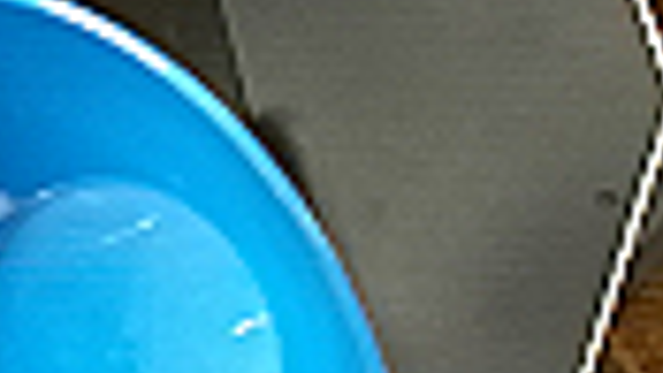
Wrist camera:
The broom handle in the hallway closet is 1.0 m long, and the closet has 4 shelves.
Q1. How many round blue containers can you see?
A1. Just one.

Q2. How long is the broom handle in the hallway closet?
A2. The broom handle is 1.0 m long.

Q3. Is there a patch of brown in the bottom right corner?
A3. Yes, there is.

Q4. How far apart are the spot at pixel <499, 3> and the bright blue bowl located at <3, 308> in real space, point to point?
A4. 31.2 cm.

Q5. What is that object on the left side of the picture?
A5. It is a round blue bowl-like container, only partly in view.

Q6. Judging by depth only, is the spot at pixel <499, 125> nearer to the viewer than the spot at pixel <3, 57>? (Y/N)
A6. N.

Q7. What's the depth of the spot at pixel <87, 34> in this frame?
A7. 10.3 cm.

Q8. How far away from the viewer does the bright blue bowl located at <3, 308> sit?
A8. 17.1 cm.

